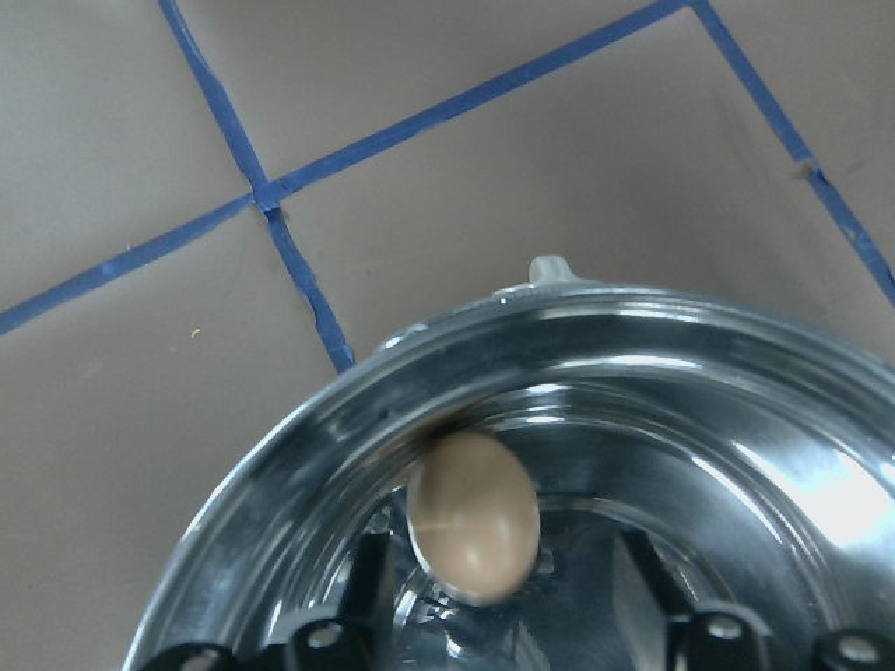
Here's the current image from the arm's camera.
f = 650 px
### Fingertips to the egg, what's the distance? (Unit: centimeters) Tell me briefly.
Estimated at 4.5 cm.

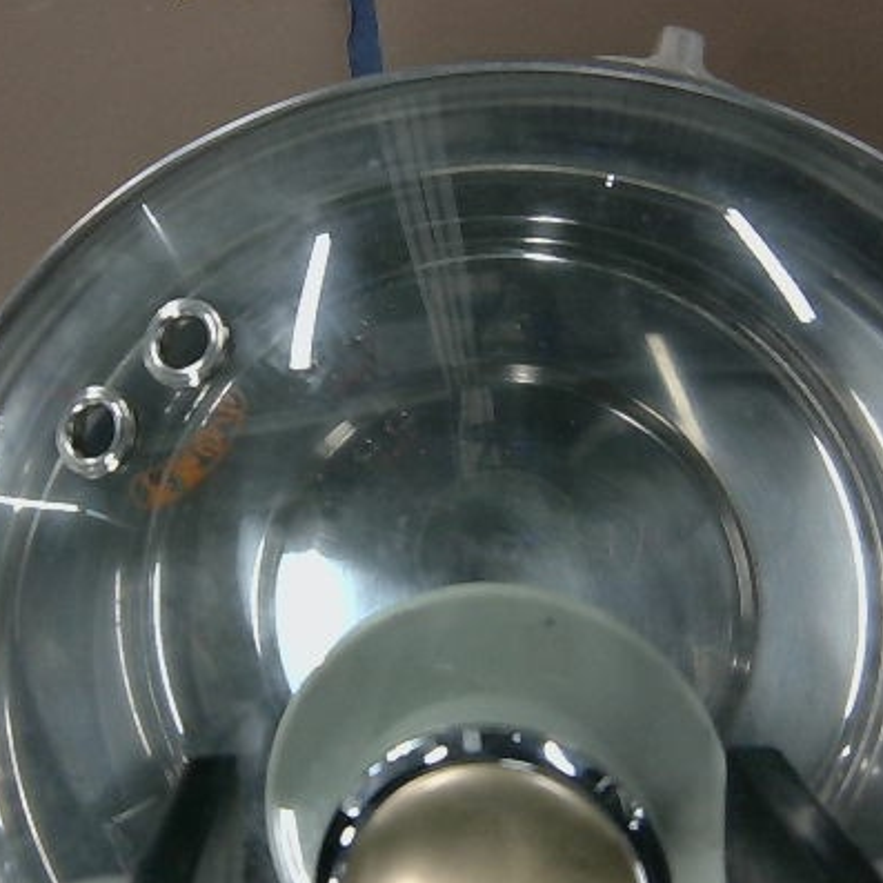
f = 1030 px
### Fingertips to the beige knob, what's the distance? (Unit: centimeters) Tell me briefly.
Estimated at 2.6 cm.

